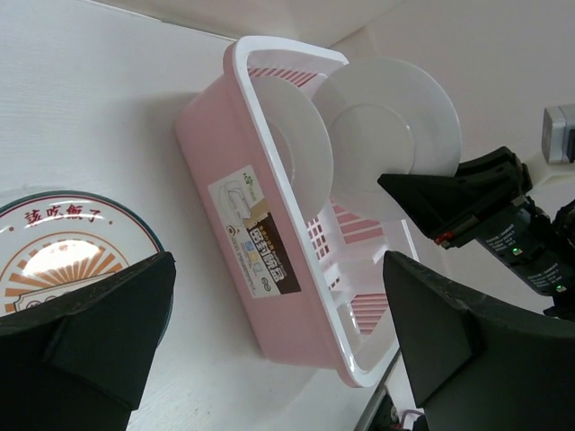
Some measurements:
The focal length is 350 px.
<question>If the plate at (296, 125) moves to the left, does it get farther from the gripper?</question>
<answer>nope</answer>
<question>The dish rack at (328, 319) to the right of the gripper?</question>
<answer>yep</answer>
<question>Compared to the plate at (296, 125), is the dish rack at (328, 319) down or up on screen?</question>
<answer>down</answer>
